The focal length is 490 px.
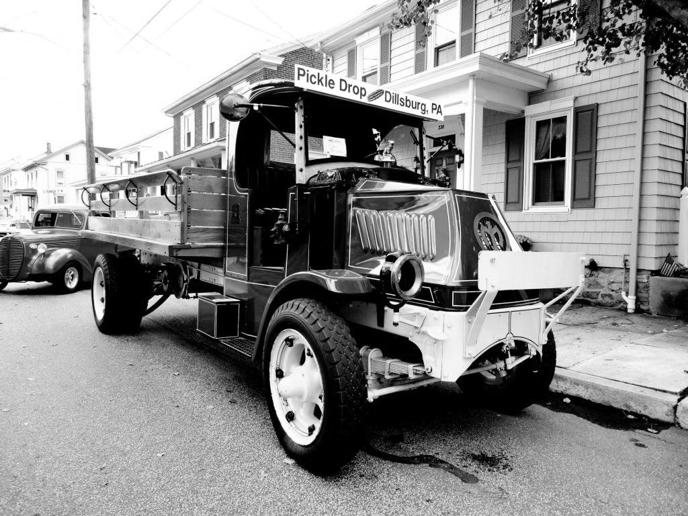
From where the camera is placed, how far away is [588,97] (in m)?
8.24

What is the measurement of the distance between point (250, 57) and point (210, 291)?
14.3 metres

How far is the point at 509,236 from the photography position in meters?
3.31

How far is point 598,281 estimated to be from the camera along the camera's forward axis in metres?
8.10

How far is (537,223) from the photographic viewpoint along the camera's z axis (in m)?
8.90

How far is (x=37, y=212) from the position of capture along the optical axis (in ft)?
36.8

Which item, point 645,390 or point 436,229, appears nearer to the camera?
point 436,229

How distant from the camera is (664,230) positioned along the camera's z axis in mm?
7680

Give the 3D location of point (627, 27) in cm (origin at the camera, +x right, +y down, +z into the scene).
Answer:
(437, -356, 763)

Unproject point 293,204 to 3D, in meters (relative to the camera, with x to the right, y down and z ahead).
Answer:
(-0.38, -0.40, 3.74)

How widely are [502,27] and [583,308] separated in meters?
5.41

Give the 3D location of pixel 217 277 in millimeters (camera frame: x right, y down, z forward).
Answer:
(-1247, 195, 4867)

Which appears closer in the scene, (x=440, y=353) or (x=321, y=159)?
(x=440, y=353)

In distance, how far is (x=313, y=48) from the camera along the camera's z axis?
13.7 meters

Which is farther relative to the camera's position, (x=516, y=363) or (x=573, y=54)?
(x=573, y=54)

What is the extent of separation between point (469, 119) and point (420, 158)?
390cm

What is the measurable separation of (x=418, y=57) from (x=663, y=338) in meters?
7.87

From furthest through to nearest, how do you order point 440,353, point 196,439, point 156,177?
1. point 156,177
2. point 196,439
3. point 440,353

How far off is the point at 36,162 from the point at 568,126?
194 ft

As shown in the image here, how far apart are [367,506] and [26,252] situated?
31.6 feet

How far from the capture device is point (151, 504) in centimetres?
256

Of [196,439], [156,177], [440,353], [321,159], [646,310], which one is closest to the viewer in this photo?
[440,353]

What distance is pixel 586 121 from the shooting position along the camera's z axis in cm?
827
